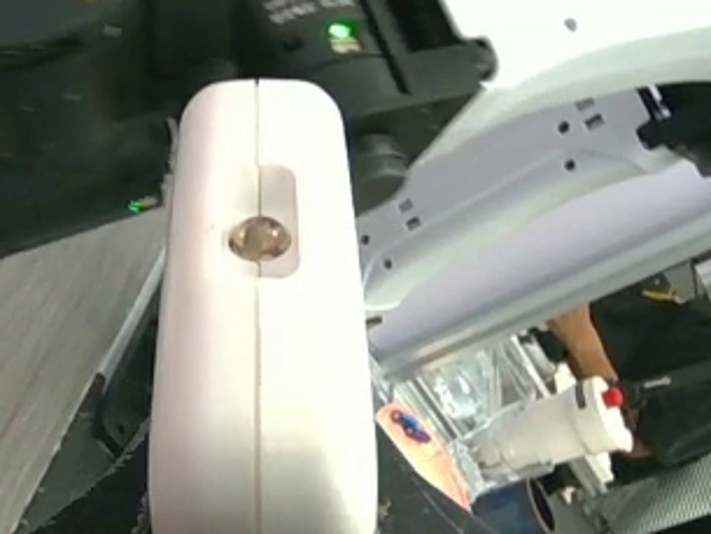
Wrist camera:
Input: Next, the distance between pixel (82, 239) and pixel (12, 525).
[A] 3.5 cm
[B] 11.7 cm
[C] 21.5 cm
[D] 6.4 cm
Output: C
Input: Relative to the camera, is pixel (180, 479) nearer than pixel (82, 239)?
[A] Yes
[B] No
Output: A
Input: Need depth of pixel (12, 525) from the camera.
[A] 82.4 cm
[B] 42.6 cm
Output: B
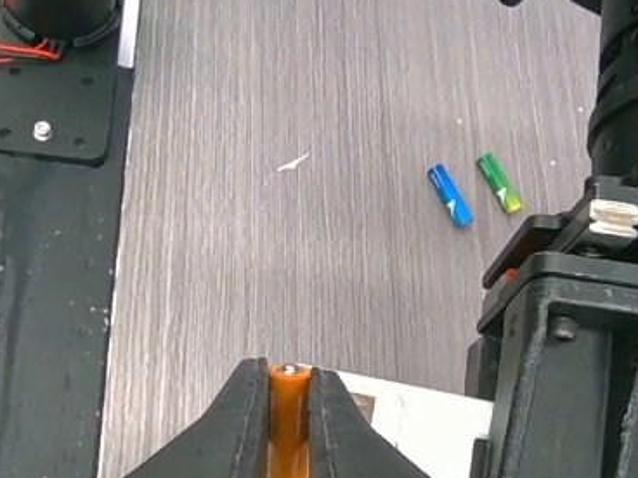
Input: Next, the distance between pixel (52, 165) and pixel (77, 350).
[A] 18.4 cm
[B] 31.4 cm
[C] 10.8 cm
Output: C
Input: Relative to the camera, is pixel (574, 336) nearer than pixel (77, 350)?
[A] No
[B] Yes
Output: B
Input: Need depth of pixel (52, 165) from the camera.
[A] 66.4 cm
[B] 38.2 cm
[C] 22.0 cm
Output: B
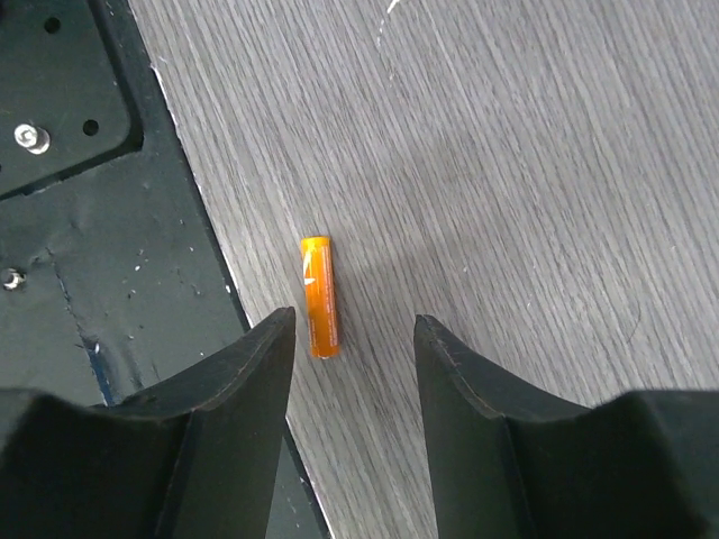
Input: Next, the distance between pixel (607, 168) and pixel (365, 422).
[A] 18.2 cm
[B] 12.7 cm
Output: B
Input: Need depth of pixel (290, 257) from the camera.
[A] 29.6 cm
[B] 5.0 cm
[C] 9.1 cm
[D] 16.4 cm
Output: D
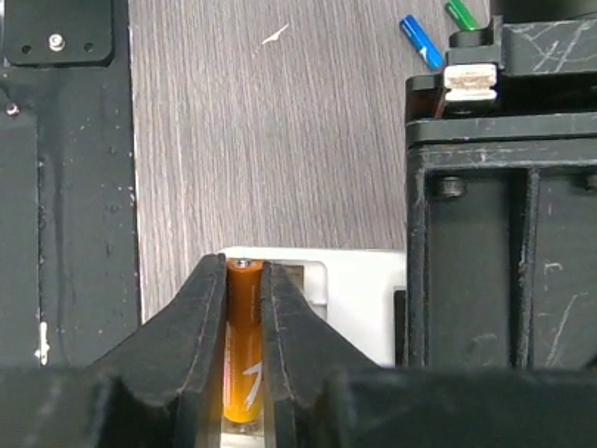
Input: Next, the distance between pixel (202, 305) and pixel (68, 223).
[A] 59.7 cm
[B] 27.7 cm
Output: B
Input: Need depth of pixel (506, 80) from the camera.
[A] 3.1 cm
[B] 11.0 cm
[C] 1.7 cm
[D] 5.8 cm
Output: B
